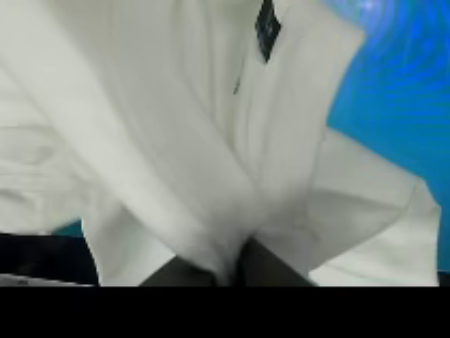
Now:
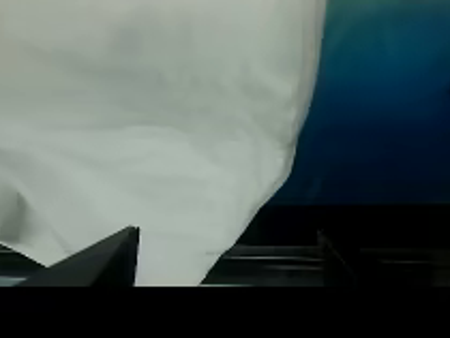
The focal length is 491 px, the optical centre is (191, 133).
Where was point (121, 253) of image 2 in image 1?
on the gripper
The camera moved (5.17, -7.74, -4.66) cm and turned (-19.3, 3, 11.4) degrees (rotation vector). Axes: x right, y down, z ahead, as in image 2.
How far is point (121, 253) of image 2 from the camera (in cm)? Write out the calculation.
Same point in image 1: it moves with the camera, so can't triangulate
Depth ≈ 14.6 cm
